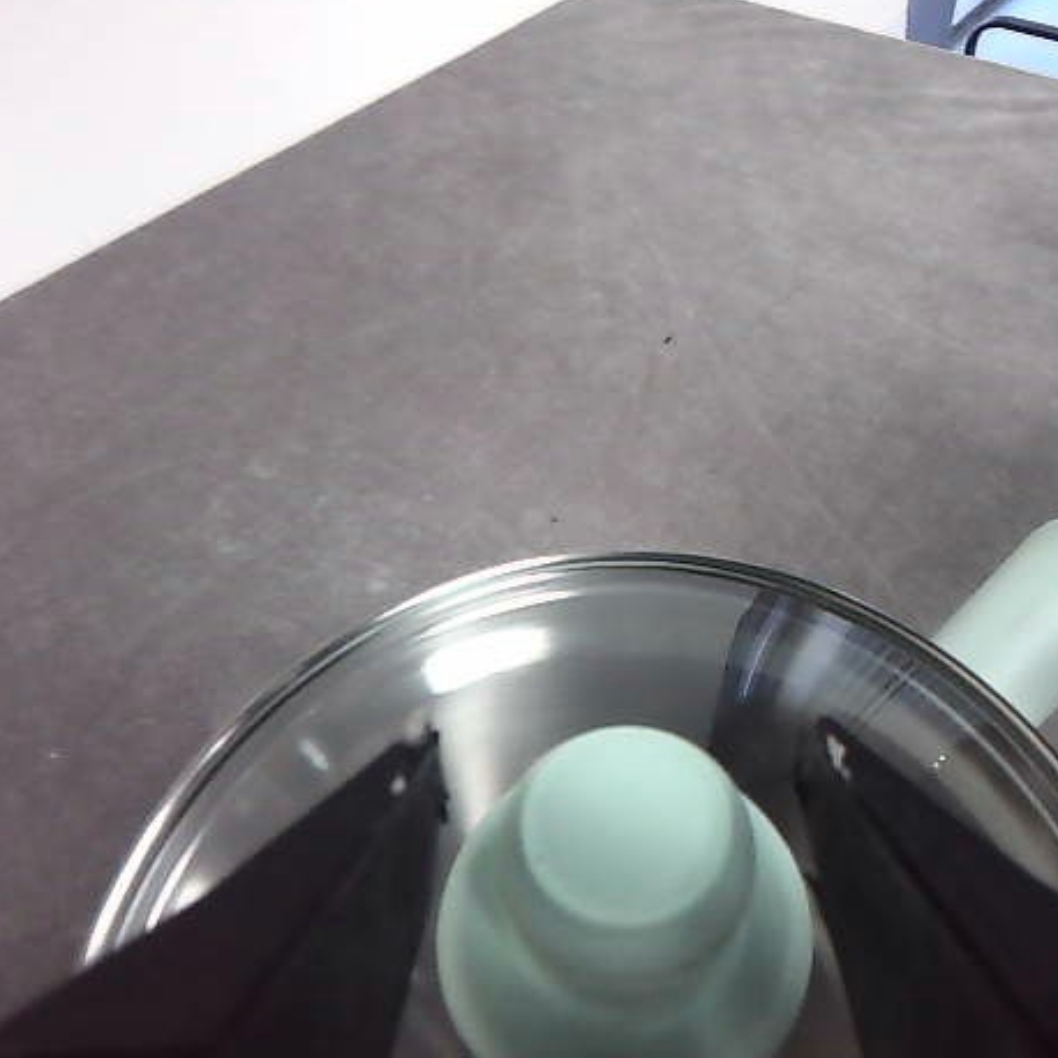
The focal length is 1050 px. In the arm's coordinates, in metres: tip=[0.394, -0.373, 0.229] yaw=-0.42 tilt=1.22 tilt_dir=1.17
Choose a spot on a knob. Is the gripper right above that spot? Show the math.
Knob: pixel (627, 902)
Spot straight below the gripper: (634, 792)
Error right in the picture ~ -0.002 m
Error up in the picture ~ -0.013 m
Picture right, in the arm's axes = (cos(yaw), sin(yaw)) = (cos(-0.42), sin(-0.42)) = (0.913, -0.408)
Picture up, in the arm's axes = (-sin(yaw), cos(yaw)) = (0.408, 0.913)
Move = error right * picture right + error up * picture up = -0.002 * (0.913, -0.408) + (-0.013) * (0.408, 0.913) = (-0.007, -0.011) m
New position = tip + move = (0.394, -0.373) + (-0.007, -0.011) = (0.387, -0.384) m
Distance to move = sqrt((-0.007)**2 + (-0.011)**2) = 0.013 m
Lined up (within 0.02 m)? 0.013 < 0.02, so yes
